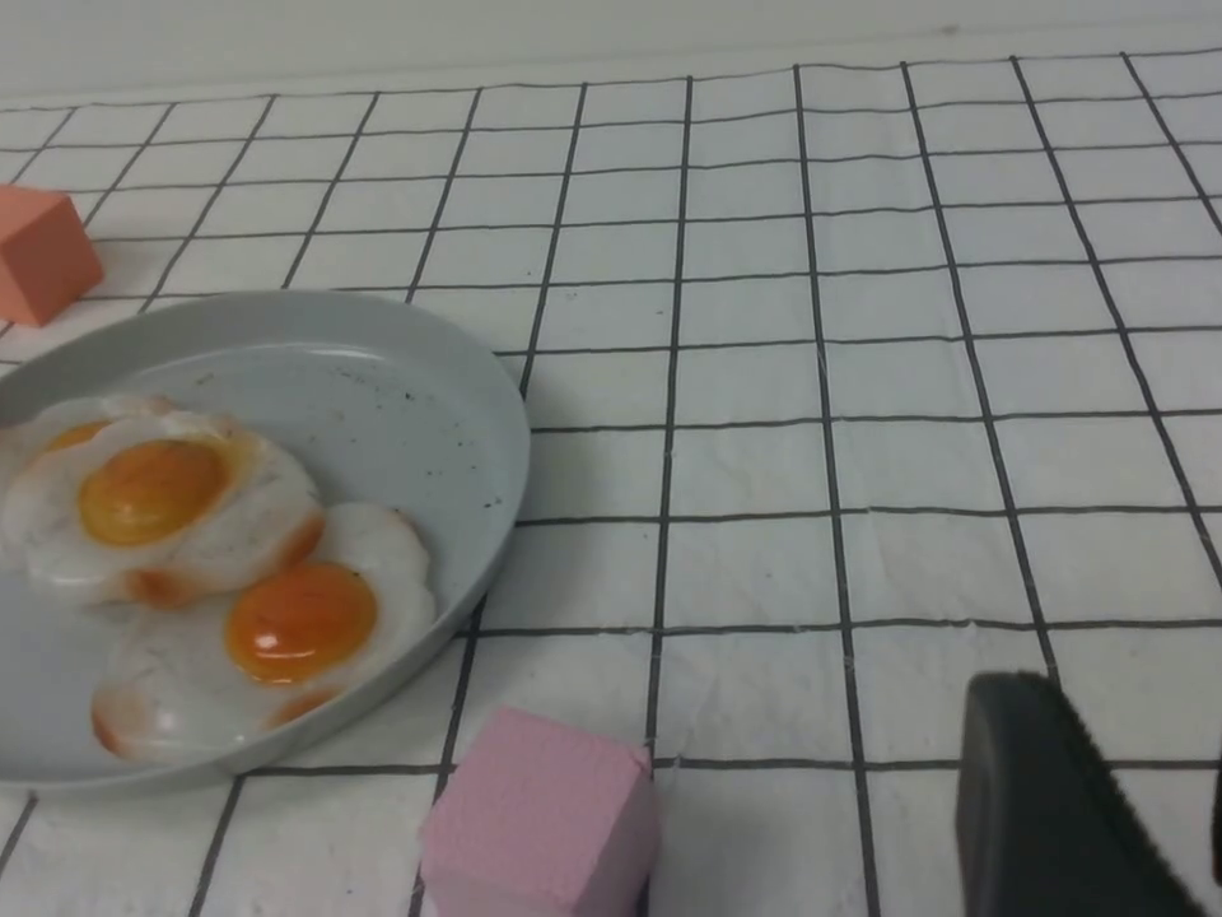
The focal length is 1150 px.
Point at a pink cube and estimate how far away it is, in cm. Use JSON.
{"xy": [544, 815], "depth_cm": 22.0}
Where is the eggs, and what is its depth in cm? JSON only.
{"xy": [157, 489], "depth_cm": 31.3}
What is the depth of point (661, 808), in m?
0.26
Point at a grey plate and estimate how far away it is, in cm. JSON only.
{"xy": [396, 382], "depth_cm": 37.5}
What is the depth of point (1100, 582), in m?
0.30
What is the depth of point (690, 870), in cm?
24.8
